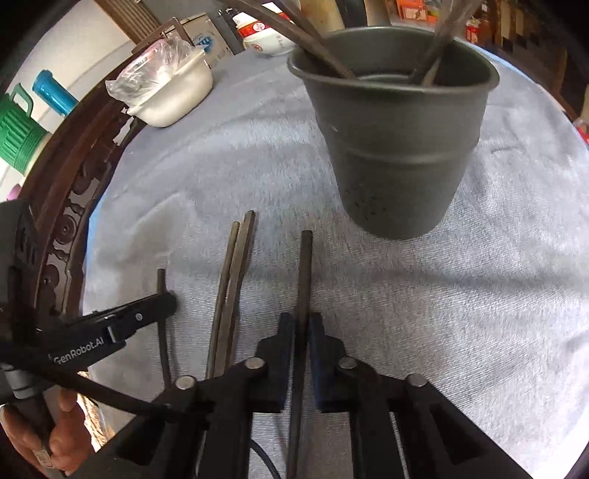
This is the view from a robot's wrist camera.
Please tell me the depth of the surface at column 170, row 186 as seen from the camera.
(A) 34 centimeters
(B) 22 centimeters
(B) 22 centimeters

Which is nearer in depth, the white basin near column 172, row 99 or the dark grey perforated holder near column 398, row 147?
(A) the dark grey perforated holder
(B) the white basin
(A) the dark grey perforated holder

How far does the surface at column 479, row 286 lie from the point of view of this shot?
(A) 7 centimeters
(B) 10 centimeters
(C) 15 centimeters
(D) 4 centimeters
(B) 10 centimeters

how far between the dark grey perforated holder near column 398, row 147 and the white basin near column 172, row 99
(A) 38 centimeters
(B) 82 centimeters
(A) 38 centimeters

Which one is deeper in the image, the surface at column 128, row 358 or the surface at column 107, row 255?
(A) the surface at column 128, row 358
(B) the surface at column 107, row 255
(B) the surface at column 107, row 255

